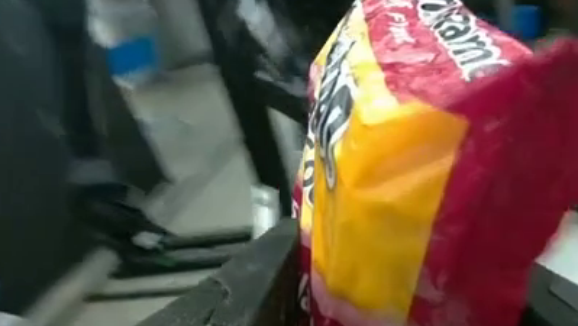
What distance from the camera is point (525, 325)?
0.208 ft

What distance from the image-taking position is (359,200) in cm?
6.2

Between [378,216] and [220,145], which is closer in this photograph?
[378,216]

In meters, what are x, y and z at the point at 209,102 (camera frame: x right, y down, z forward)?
(-0.867, -0.673, 5.209)

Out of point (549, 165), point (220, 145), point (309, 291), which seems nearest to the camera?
point (549, 165)

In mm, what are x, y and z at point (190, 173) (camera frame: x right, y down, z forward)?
(-785, 79, 3827)

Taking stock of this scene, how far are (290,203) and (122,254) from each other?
0.841ft

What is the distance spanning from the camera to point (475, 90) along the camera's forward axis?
51 millimetres

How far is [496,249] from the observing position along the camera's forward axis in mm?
59

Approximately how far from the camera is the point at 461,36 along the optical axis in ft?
0.210

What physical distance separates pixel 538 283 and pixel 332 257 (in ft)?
0.104

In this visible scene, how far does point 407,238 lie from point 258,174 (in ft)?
1.638

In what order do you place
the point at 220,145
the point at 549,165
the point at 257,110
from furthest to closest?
the point at 220,145 → the point at 257,110 → the point at 549,165

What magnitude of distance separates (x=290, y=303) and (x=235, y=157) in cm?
386.5

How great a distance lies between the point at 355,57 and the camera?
0.077 m

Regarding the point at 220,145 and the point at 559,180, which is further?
the point at 220,145

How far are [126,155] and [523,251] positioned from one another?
11.395 feet

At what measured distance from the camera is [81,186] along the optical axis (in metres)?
0.596

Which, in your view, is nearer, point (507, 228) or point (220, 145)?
point (507, 228)

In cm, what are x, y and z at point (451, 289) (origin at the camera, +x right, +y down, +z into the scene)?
(2.2, 1.7, 6.1)

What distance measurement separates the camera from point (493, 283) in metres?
0.061

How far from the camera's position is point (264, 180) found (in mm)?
558

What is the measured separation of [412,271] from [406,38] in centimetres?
3.5
